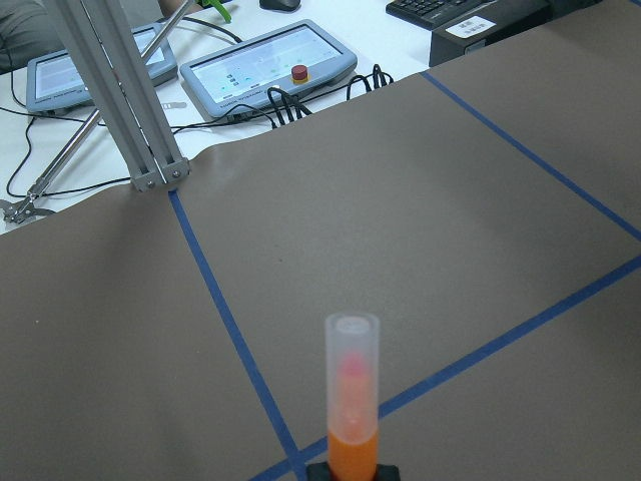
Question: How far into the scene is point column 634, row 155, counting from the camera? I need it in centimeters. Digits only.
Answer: 53.9

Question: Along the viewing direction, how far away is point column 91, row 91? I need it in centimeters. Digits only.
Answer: 46.8

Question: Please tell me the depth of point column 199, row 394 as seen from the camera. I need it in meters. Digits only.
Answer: 0.404

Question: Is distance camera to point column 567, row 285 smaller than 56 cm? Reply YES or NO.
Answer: YES

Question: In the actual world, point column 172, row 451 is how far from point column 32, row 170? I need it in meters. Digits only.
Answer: 0.651

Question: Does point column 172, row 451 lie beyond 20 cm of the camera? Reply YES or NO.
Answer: YES

